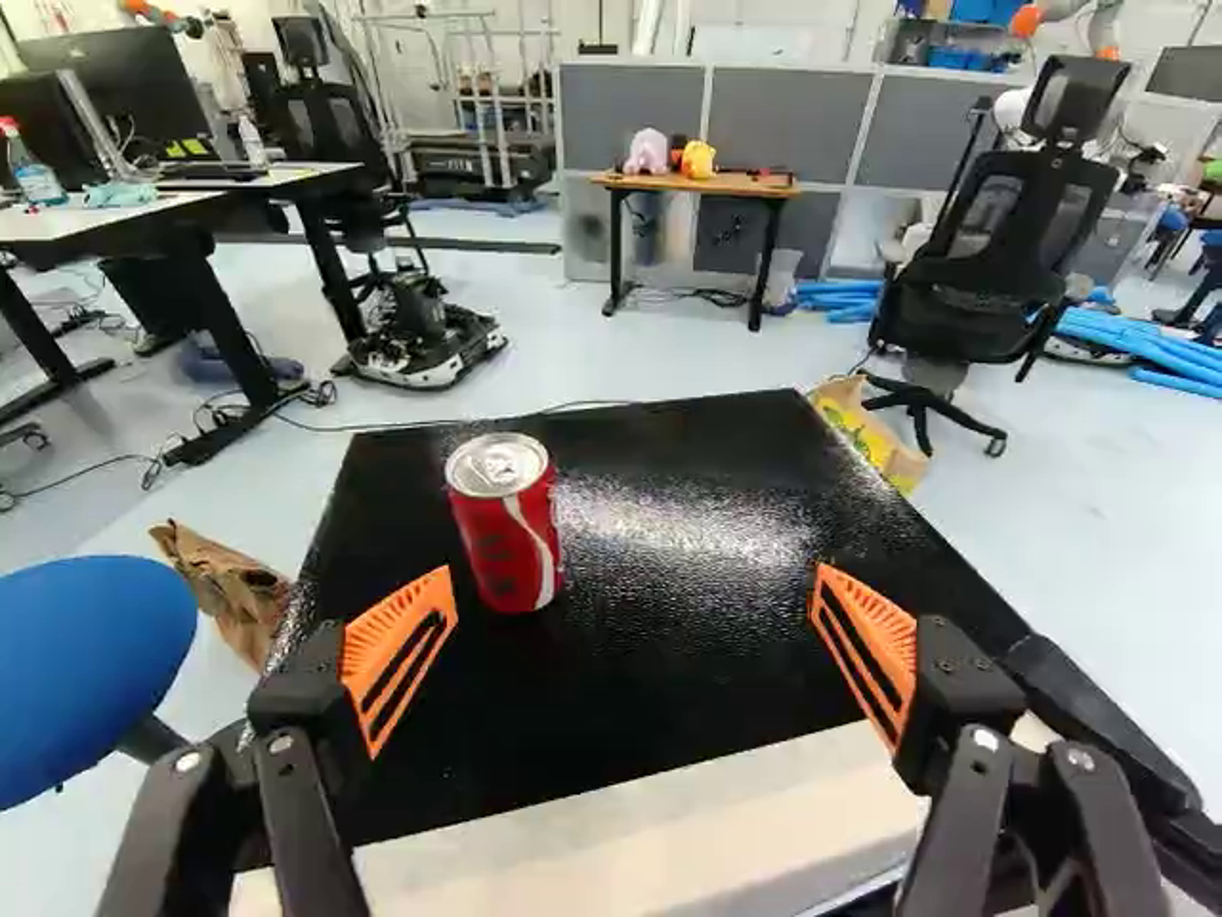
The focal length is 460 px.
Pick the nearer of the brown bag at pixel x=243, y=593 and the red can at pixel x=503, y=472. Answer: red can
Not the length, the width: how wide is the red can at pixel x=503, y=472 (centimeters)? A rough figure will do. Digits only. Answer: 5
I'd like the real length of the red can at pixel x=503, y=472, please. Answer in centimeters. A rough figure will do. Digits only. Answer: 11
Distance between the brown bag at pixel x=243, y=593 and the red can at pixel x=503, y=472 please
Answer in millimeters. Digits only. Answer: 991
